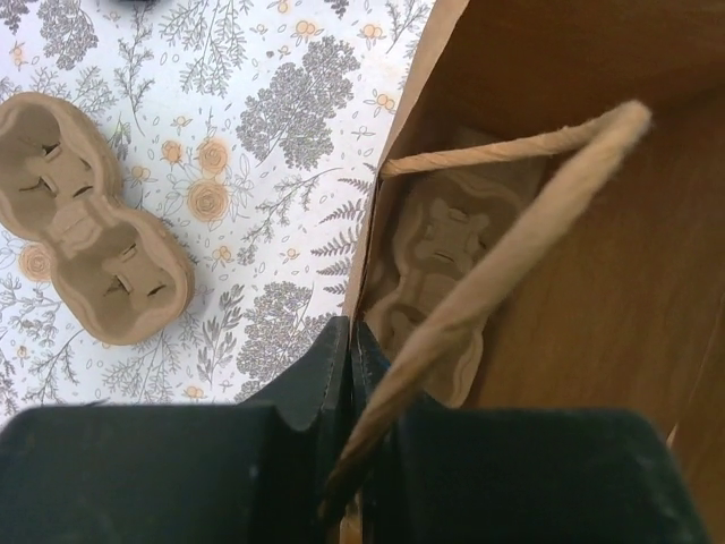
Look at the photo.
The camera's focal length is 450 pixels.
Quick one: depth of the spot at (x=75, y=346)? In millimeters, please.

444 millimeters.

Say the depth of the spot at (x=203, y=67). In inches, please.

15.9 inches.

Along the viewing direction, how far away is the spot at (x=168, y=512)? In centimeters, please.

2.9 centimeters.

